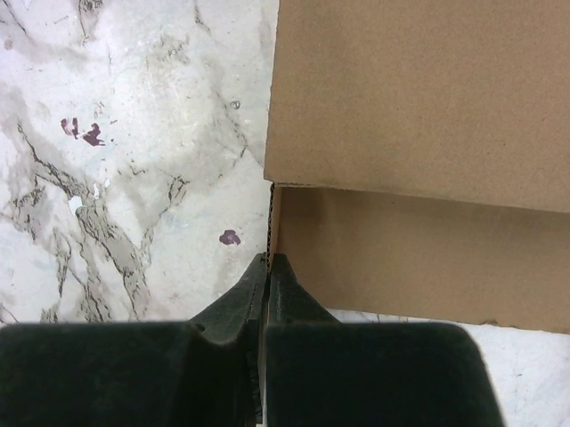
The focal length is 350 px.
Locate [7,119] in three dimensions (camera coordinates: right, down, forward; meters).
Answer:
(-0.131, -0.045, 0.162)

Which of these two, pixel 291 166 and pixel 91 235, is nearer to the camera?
pixel 291 166

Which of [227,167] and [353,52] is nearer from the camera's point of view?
[353,52]

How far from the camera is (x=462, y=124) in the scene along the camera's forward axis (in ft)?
0.313

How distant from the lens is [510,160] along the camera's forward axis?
9.6 cm

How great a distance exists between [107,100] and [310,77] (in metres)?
0.109

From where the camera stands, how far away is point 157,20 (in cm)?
15.2

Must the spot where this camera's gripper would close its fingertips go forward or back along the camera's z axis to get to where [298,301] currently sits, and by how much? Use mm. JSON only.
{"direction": "back", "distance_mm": 57}

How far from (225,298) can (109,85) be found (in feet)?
0.397

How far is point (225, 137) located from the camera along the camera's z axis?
0.518 feet

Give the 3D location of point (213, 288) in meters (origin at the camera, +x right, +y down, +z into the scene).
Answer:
(-0.036, 0.035, 0.169)

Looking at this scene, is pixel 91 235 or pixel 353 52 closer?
pixel 353 52

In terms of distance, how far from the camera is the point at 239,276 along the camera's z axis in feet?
0.550

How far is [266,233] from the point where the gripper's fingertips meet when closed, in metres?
0.019

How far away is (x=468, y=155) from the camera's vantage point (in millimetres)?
96

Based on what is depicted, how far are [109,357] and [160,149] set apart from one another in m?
0.143

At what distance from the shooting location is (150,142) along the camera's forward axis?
0.525 ft

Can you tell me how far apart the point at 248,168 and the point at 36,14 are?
11.6 cm

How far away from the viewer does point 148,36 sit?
0.153 m

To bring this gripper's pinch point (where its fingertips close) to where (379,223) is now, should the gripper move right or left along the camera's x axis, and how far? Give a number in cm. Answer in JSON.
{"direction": "right", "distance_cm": 4.7}

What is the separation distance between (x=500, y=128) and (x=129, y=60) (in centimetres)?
15.0

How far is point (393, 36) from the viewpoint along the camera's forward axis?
9.4 cm

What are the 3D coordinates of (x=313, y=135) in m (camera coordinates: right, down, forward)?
(0.007, -0.023, 0.098)

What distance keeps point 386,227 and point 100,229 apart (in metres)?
0.135

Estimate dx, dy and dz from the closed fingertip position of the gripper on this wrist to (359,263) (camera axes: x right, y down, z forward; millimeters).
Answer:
(38, 2, 10)
